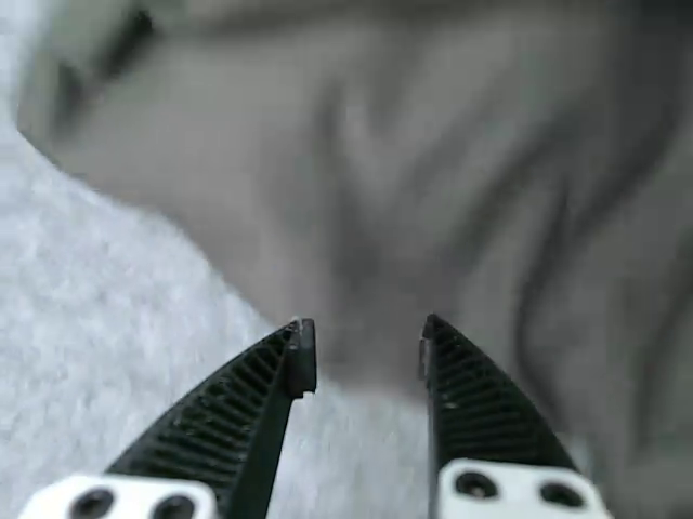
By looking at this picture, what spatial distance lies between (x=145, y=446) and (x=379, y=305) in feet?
0.376

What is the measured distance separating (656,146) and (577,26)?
0.161ft

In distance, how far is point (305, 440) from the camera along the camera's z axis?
7.84 inches

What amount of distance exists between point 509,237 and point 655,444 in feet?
0.314

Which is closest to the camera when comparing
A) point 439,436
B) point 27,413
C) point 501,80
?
point 439,436

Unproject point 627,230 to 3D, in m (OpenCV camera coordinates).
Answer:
(0.104, -0.008, 0.175)

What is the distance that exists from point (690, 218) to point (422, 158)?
93mm

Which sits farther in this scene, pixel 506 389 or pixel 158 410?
pixel 158 410

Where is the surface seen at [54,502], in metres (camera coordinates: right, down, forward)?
(-0.040, 0.036, 0.070)

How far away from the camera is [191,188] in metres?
0.186

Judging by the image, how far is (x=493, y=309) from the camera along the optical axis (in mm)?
181

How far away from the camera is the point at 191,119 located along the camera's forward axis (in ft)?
0.595

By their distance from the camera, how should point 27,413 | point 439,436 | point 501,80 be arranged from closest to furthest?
1. point 439,436
2. point 501,80
3. point 27,413

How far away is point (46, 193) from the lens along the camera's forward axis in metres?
0.191

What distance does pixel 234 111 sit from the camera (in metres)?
0.180

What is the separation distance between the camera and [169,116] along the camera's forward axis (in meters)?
0.182

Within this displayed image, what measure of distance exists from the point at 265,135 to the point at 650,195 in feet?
0.449

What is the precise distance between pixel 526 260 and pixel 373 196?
0.195 feet

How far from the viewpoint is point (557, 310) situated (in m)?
0.181

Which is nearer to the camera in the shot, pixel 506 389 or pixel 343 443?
pixel 506 389

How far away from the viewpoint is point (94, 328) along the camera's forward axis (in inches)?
7.83

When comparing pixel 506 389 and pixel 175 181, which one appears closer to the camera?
pixel 506 389

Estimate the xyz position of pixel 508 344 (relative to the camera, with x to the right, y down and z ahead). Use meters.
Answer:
(0.065, 0.034, 0.183)
